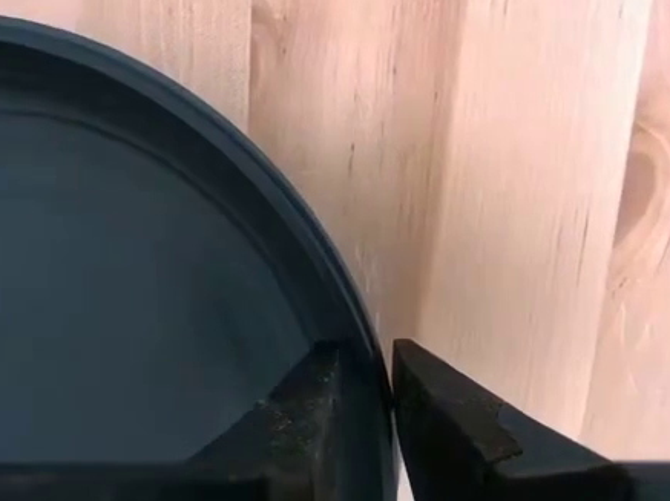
### How far must the arm move sideways so the gripper is aligned with the black plate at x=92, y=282? Measure in millimeters. A rough figure will do. Tell me briefly.
About 69 mm left, I think.

### Looking through the gripper camera, what's the vertical distance between the gripper's aim line and the black plate? Measure in millimeters. A rough figure will do. Answer in a sentence.
Shift 9 mm up to line up.

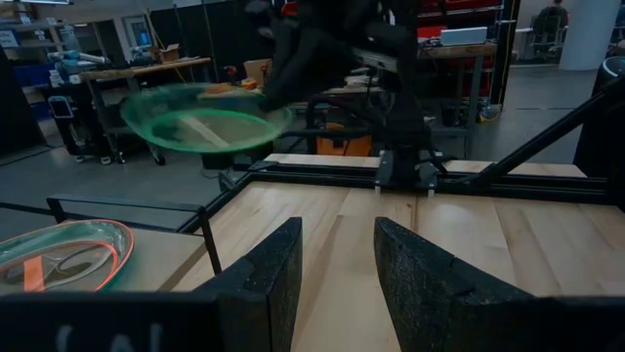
### How far must the arm move sideways so the gripper is aligned with the orange-rimmed plate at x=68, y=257? Measure in millimeters. A rough figure will do. Tell me briefly.
About 231 mm left, I think.

### Looking through the gripper camera, what's the vertical distance between the gripper's aim line and the orange-rimmed plate? Measure in millimeters. A rough figure will do. Answer in a sentence.
Shift 106 mm down to line up.

